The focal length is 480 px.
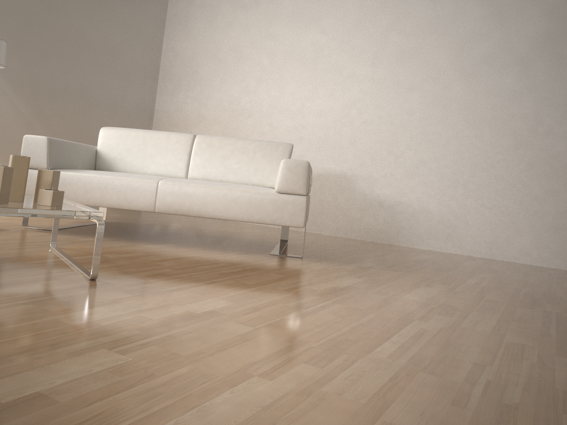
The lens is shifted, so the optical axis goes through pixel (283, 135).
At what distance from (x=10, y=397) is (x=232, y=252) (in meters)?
2.02

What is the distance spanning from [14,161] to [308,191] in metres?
1.59

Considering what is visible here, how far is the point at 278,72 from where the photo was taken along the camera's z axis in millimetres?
5114

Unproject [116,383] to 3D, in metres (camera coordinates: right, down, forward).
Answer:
(-0.33, 0.48, 0.95)

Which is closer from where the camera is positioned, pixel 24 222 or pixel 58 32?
pixel 24 222

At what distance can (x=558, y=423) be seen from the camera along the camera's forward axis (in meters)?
0.96

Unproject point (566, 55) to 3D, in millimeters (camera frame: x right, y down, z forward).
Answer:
(2230, -625, 3817)

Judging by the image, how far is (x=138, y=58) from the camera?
566 centimetres

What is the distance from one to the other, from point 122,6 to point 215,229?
2879 millimetres

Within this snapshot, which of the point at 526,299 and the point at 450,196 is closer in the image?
the point at 526,299

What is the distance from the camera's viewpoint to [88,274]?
1.85m

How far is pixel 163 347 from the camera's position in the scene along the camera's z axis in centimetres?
117

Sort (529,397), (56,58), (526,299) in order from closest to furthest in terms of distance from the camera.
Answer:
(529,397) → (526,299) → (56,58)

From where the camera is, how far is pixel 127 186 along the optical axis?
288 cm

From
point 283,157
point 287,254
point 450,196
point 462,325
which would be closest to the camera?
point 462,325

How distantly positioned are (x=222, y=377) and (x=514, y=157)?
351 centimetres

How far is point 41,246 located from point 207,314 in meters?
1.34

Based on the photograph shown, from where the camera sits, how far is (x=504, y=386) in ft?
3.71

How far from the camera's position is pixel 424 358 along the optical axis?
1271mm

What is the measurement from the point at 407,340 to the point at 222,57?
4.48 m

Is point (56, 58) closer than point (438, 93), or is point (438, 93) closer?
point (438, 93)

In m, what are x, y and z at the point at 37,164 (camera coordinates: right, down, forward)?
(-1.49, 0.18, 2.94)

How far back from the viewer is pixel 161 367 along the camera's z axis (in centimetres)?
105
